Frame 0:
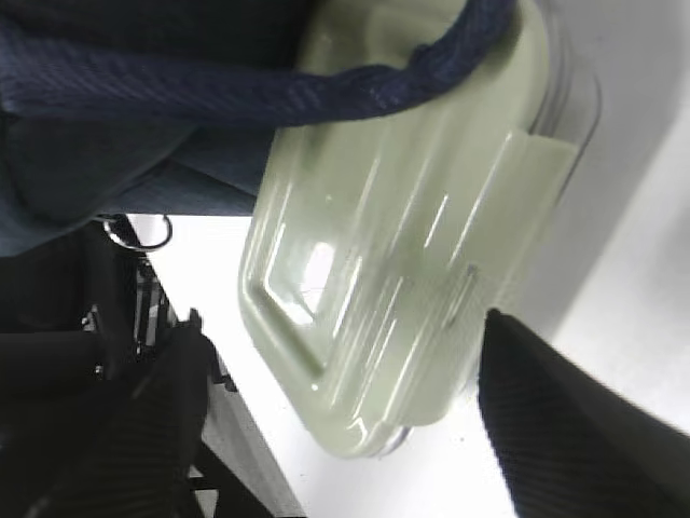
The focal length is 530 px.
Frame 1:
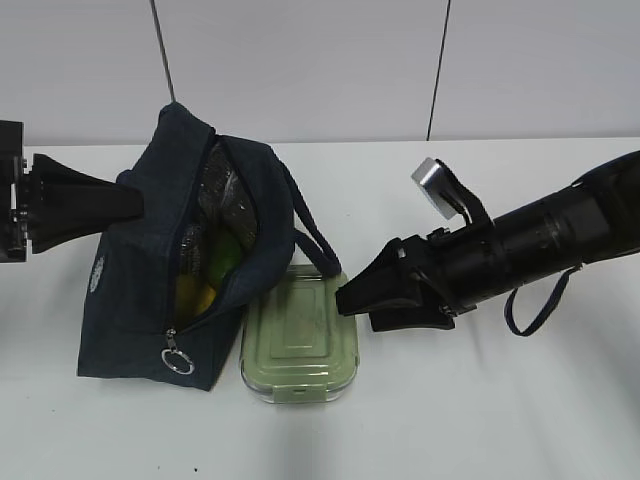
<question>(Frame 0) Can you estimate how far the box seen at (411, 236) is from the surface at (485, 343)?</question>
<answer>3.9 cm</answer>
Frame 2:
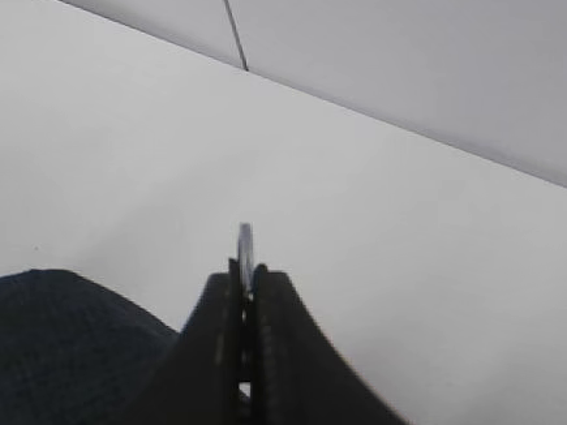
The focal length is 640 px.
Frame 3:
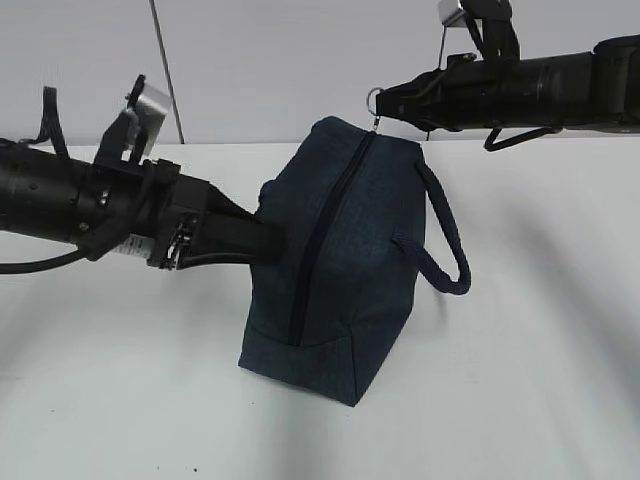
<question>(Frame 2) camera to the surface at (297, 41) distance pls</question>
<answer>45.3 cm</answer>
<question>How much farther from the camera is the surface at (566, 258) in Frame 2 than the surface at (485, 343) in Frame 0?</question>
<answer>22.7 cm</answer>
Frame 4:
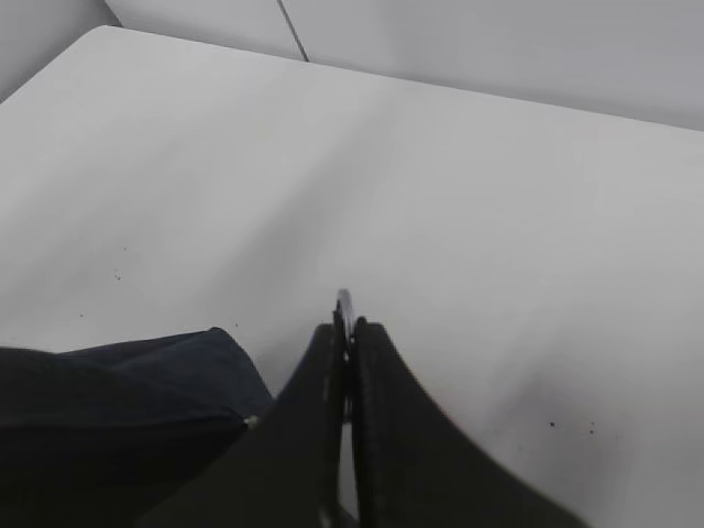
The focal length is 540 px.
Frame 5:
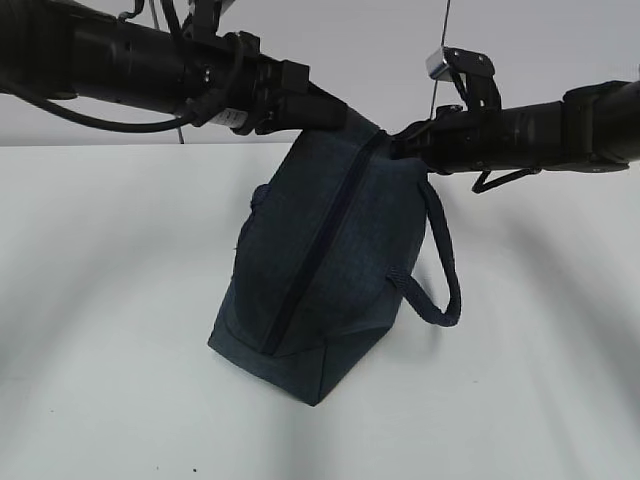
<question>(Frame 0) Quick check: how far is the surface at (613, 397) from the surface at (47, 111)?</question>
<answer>12.3 cm</answer>
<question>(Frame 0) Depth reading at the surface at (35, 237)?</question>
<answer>15.0 cm</answer>
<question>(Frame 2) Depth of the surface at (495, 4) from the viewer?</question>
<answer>32.0 cm</answer>
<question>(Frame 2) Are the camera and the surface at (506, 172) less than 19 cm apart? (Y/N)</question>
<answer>N</answer>
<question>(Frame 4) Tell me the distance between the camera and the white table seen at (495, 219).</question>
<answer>29.8 cm</answer>
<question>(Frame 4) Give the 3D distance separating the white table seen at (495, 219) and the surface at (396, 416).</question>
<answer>23.3 cm</answer>
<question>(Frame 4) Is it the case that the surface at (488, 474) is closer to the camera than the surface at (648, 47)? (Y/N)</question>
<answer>Y</answer>
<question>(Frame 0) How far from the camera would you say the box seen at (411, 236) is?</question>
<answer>14.4 cm</answer>
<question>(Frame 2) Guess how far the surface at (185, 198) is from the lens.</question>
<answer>43.9 cm</answer>
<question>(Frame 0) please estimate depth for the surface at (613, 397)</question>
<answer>8.4 cm</answer>
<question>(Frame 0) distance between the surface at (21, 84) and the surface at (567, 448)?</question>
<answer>12.2 cm</answer>
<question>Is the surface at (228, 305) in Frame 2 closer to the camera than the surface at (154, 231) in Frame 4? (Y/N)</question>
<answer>Y</answer>
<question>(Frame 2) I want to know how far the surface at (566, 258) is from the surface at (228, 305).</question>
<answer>28.7 cm</answer>
